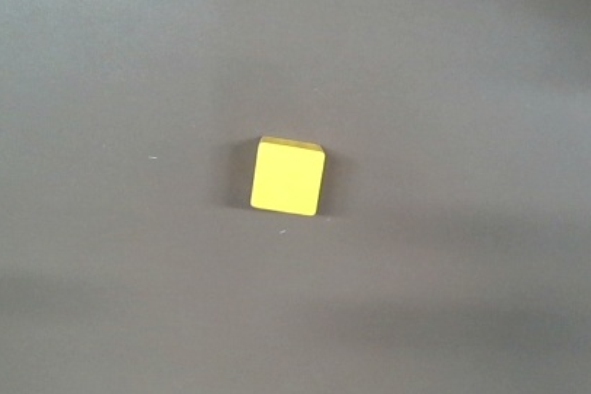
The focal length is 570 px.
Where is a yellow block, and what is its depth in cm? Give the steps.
Location: (290, 166)
Edge pixels: (282, 212), (293, 141)
Apparent size = √((293 − 282)² + (212 − 141)²) = 72 px
Real size ≈ 5.3 cm
Depth = focal length × real size / apparent size = 570 × 5.3 / 72 = 42.0 cm
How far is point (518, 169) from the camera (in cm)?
46.5
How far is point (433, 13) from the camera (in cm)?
43.2
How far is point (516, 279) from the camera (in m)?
0.490
